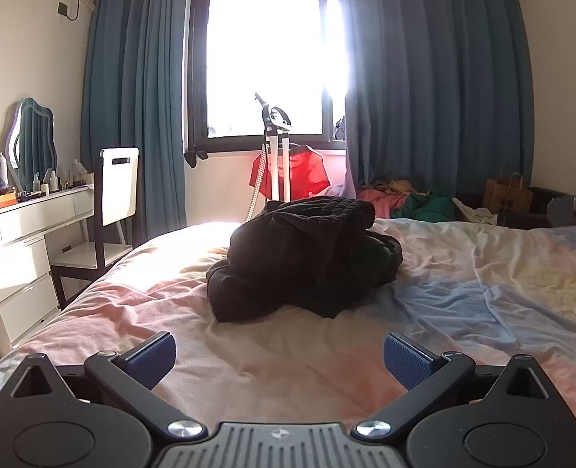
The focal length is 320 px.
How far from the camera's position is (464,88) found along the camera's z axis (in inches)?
69.80

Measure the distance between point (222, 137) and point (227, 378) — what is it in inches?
78.15

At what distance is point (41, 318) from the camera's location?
1067 mm

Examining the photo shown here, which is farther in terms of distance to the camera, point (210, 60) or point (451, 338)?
point (210, 60)

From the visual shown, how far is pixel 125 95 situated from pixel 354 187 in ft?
5.310

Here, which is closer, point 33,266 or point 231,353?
point 231,353

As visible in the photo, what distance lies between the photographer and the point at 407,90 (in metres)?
1.794

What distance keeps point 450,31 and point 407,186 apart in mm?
1158

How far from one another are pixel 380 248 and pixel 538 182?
6.894ft

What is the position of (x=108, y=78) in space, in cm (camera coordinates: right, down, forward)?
(-123.2, -111.5, 182.1)

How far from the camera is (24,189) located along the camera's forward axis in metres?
1.365

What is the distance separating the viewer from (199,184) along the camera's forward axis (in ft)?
6.648

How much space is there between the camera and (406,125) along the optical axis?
1.857 meters

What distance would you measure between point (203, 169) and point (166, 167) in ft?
0.779

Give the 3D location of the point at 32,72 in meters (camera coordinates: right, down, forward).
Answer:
(-1.496, -1.001, 1.290)

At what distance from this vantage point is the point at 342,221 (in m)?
0.471

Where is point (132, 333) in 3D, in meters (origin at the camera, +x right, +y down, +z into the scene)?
(-0.216, 0.135, 0.397)

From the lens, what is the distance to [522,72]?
5.491 ft

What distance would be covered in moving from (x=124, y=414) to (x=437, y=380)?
8.2cm

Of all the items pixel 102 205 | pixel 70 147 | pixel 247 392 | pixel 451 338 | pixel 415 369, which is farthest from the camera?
pixel 70 147

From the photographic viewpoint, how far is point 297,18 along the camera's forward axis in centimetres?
193.1

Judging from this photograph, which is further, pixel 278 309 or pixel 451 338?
pixel 278 309

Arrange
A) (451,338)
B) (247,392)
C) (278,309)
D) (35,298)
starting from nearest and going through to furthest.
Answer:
(247,392) → (451,338) → (278,309) → (35,298)
